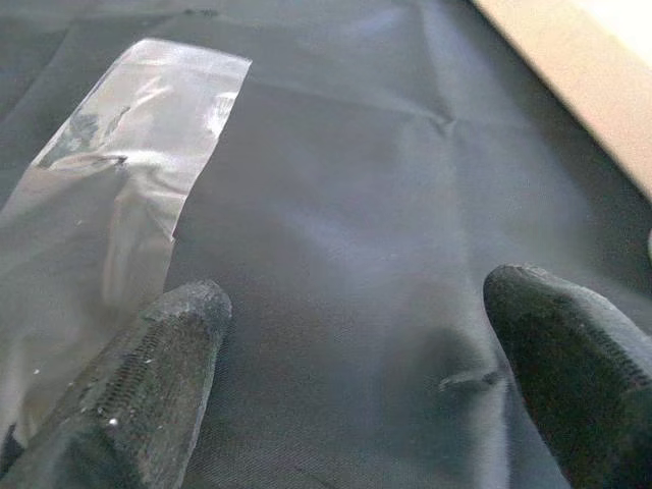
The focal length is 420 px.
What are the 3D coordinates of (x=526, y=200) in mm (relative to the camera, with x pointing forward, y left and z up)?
(142, -69, 18)

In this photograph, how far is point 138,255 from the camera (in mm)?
112

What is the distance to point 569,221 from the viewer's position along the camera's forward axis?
138 millimetres

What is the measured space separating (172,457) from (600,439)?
7.0 cm

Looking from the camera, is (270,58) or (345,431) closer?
(345,431)

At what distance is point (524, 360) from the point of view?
82 mm

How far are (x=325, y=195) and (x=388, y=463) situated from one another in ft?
0.26

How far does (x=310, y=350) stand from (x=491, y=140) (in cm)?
11.0

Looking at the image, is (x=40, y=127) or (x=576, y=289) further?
(x=40, y=127)

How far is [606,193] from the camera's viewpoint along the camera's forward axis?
14.7 centimetres

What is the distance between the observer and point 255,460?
0.09 m

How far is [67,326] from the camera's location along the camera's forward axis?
95mm

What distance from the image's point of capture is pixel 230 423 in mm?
93

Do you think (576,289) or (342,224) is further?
(342,224)

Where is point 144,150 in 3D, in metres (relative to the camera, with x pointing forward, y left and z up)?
(0.132, 0.060, 0.033)

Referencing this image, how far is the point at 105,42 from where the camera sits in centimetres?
16.4

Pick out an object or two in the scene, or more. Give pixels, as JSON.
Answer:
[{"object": "clear plastic strip", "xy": [102, 203]}]

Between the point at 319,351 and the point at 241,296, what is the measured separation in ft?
0.09
